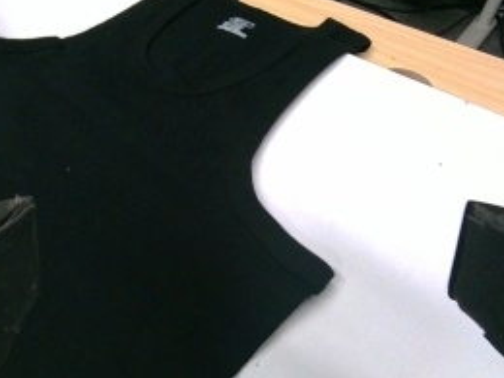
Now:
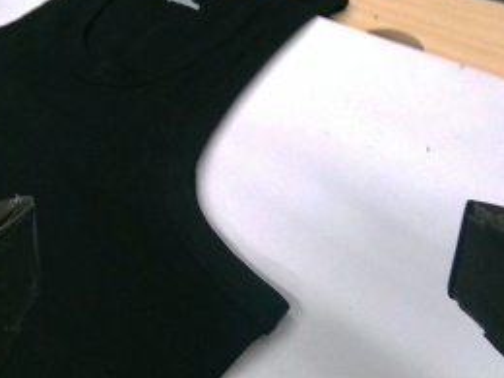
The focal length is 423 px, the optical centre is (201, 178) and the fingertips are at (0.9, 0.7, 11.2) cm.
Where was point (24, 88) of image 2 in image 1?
[94, 89]
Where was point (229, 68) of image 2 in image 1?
[275, 88]
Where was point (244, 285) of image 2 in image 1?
[295, 255]
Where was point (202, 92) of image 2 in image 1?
[253, 105]
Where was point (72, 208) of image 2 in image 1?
[145, 190]
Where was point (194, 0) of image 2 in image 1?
[242, 30]
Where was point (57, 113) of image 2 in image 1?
[126, 112]
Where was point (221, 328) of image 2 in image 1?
[278, 288]
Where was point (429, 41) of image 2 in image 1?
[437, 81]
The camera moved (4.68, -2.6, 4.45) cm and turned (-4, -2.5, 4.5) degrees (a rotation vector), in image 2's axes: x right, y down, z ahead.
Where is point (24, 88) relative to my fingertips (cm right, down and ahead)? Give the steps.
Same point in image 1: (94, 89)
Lens distortion: small
With the camera's turn undone = (94, 89) rotated by (4, 2.5, -4.5) degrees = (104, 67)
Parallax in x = 104 - 24 = 80 px
Pixels from centre = 104 - 201 = -97 px
Depth = (focal length * move right - pixels from centre * move ahead) / parallax = (423 * 4.68 - (-97) * 4.45) / 80 = (1979.64 - (-431.65)) / 80 = 2411.29 / 80 = 30.1 cm
Right of the camera = (x - centre x) * depth / focal length = (24 - 201) * 30.1 / 423 = -12.6 cm
Down from the camera = (y - centre y) * depth / focal length = (88 - 178) * 30.1 / 423 = -6.4 cm
From the fingertips = (right, down, depth) - fingertips = (-12.6, -6.4, 30.1) - (0.9, 0.7, 11.2) = (-13.5, -7.1, 18.9) cm
Is that point where the fingertips would close? no
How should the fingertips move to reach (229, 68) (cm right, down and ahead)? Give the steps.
Same point in image 1: (275, 88)
Lens distortion: small
With the camera's turn undone = (275, 88) rotated by (4, 2.5, -4.5) degrees = (287, 49)
Parallax in x = 287 - 229 = 58 px
Pixels from centre = 287 - 201 = 86 px
Depth = (focal length * move right - pixels from centre * move ahead) / parallax = (423 * 4.68 - 86 * 4.45) / 58 = (1979.64 - 382.7) / 58 = 1596.94 / 58 = 27.5 cm
Right of the camera = (x - centre x) * depth / focal length = (229 - 201) * 27.5 / 423 = 1.8 cm
Down from the camera = (y - centre y) * depth / focal length = (68 - 178) * 27.5 / 423 = -7.2 cm
From the fingertips = (right, down, depth) - fingertips = (1.8, -7.2, 27.5) - (0.9, 0.7, 11.2) = (0.9, -7.9, 16.3) cm
Is that point where the fingertips would close? no
